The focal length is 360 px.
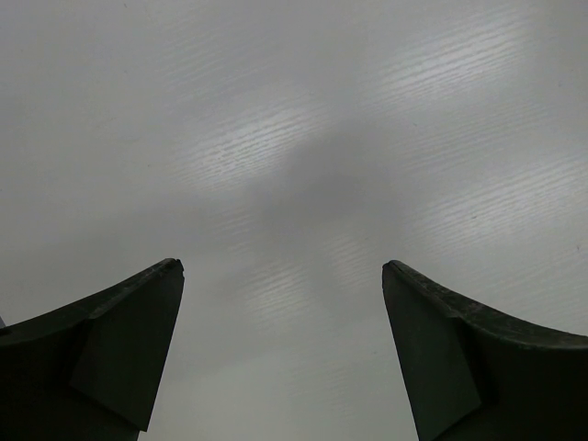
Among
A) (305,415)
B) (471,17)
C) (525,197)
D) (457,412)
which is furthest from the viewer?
(305,415)

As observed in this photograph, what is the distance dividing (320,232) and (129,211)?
0.14 m

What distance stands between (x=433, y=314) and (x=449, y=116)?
7.46 inches

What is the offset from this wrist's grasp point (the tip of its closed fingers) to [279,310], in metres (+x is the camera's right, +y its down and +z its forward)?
(-0.007, 0.048, 0.122)

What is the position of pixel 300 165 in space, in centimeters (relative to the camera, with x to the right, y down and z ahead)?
(0.3, -4.2, 25.1)

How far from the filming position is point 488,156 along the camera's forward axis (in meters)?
0.25

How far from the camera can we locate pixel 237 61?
23.7cm

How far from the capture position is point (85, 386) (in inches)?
3.23

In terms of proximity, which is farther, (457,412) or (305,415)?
(305,415)

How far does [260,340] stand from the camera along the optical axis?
277 mm

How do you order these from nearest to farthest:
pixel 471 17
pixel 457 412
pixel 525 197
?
pixel 457 412 < pixel 471 17 < pixel 525 197

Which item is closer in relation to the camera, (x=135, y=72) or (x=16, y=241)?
(x=135, y=72)

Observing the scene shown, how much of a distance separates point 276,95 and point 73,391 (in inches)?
8.21

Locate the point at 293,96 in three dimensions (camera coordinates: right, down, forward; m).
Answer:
(-0.002, -0.087, 0.242)

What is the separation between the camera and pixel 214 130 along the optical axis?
24.6cm

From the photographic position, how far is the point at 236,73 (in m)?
0.24

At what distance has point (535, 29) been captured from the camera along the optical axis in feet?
0.76

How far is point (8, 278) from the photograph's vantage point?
0.27 metres

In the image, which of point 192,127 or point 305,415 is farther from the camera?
point 305,415

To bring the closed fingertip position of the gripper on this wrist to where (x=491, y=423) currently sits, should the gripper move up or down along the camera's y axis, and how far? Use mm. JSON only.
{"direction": "down", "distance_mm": 23}

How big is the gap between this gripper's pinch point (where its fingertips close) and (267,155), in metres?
0.12

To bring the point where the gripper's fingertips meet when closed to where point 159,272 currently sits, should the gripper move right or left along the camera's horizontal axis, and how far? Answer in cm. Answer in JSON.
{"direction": "left", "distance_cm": 4.3}

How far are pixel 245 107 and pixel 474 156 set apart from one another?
0.16m

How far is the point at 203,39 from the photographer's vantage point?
0.770 feet

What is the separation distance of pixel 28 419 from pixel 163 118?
0.21 meters

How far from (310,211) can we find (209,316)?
0.11m

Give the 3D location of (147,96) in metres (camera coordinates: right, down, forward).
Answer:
(-0.101, -0.087, 0.242)
